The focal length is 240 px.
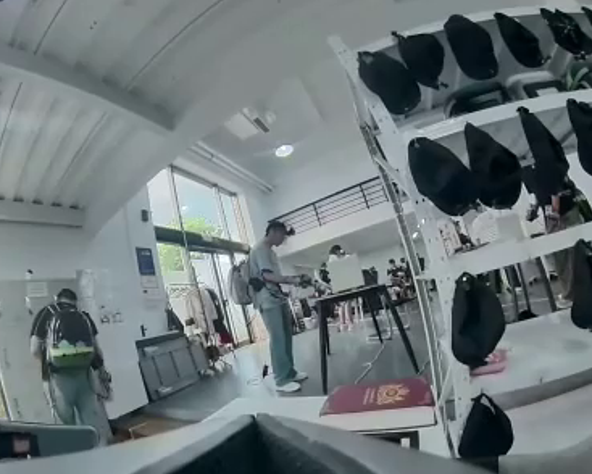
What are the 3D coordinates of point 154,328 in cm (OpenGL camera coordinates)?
(-196.2, -120.3, -284.4)

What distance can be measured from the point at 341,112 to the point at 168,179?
416.9 centimetres

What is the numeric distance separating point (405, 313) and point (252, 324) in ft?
10.649

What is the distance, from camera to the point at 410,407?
1.138 feet

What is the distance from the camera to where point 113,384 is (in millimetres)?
1732

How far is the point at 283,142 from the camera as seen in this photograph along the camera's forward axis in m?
6.169

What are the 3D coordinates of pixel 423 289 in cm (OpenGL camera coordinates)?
(64.3, -23.6, -116.2)

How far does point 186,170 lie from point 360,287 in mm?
4689

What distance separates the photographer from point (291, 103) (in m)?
5.069

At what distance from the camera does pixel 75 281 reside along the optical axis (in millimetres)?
1877

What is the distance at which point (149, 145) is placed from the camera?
6.620 feet

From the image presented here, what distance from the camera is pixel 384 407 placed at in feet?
1.208

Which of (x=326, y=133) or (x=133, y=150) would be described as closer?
(x=133, y=150)

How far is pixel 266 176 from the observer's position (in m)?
6.823

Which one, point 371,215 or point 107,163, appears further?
point 371,215

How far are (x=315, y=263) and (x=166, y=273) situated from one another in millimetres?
3693

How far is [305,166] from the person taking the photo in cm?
661.5

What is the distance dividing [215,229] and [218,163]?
5.206 feet

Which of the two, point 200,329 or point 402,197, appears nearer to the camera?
point 402,197

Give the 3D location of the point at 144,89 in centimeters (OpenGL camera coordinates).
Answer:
(-111.9, 123.5, -164.7)

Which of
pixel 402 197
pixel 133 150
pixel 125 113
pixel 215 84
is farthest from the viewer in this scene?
pixel 133 150

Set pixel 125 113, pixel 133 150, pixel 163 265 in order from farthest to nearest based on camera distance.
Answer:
pixel 163 265 → pixel 133 150 → pixel 125 113

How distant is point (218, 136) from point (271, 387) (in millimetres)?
5047
